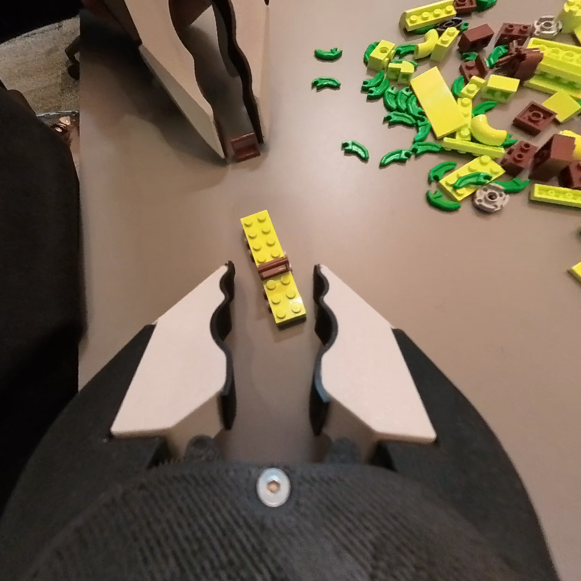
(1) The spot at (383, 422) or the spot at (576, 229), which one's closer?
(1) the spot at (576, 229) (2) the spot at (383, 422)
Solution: (2)
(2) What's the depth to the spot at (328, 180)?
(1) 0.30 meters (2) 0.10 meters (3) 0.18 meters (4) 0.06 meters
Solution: (3)
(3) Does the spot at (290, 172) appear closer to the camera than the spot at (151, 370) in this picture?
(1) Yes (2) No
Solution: (2)
